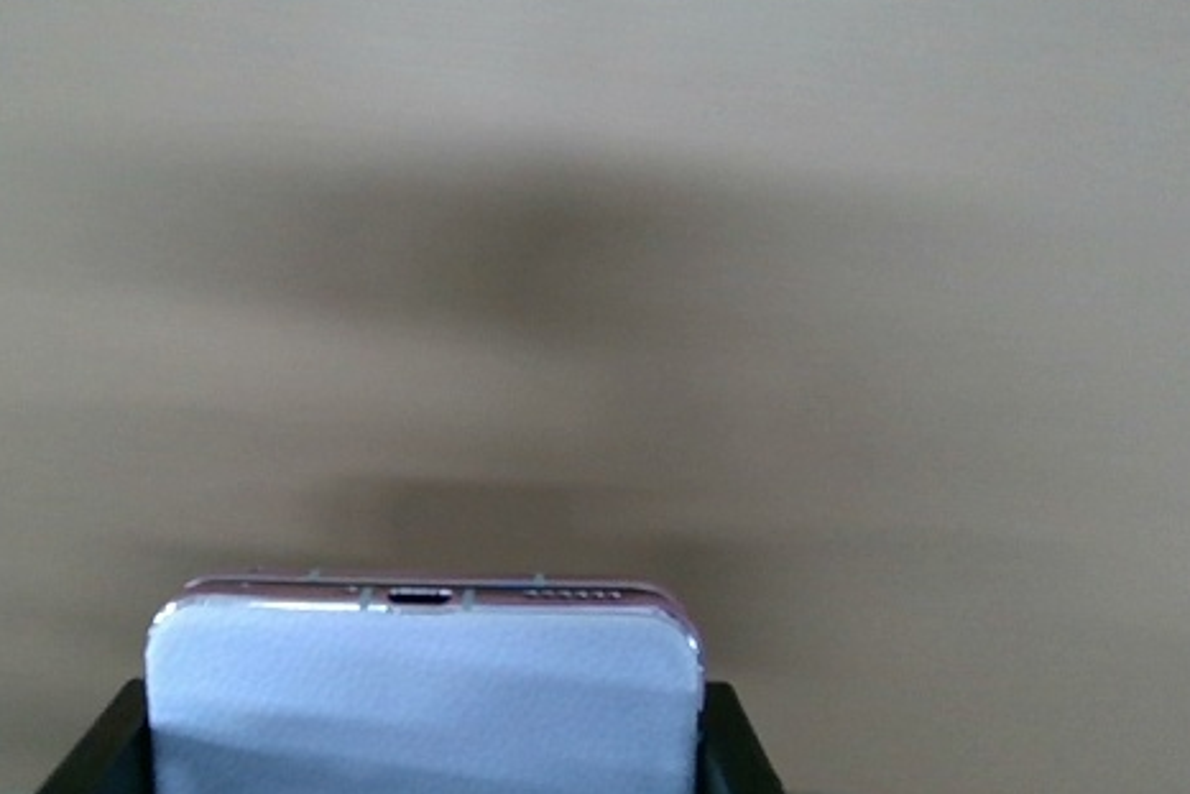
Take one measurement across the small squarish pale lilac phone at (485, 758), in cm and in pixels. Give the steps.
Actual size ≈ 7.1 cm
Edges: (154, 758), (693, 758)
Apparent size = 693 - 154 = 539 px
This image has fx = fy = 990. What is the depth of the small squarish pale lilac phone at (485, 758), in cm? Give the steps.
Depth = focal length × actual size / apparent size = 990 × 7.1 / 539 = 13.0 cm
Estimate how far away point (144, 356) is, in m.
0.21
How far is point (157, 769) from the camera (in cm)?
13.1
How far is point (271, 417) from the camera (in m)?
0.21
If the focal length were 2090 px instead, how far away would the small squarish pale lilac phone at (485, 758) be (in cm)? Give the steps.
Depth = focal length × actual size / apparent size = 2090 × 7.1 / 539 = 27.5 cm
